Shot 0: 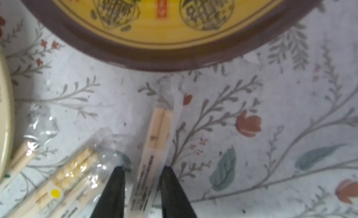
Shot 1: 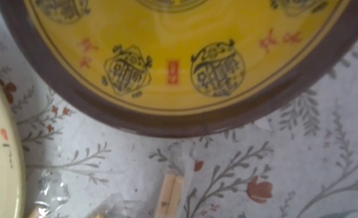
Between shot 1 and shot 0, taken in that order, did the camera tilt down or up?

Down.

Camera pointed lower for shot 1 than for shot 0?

No.

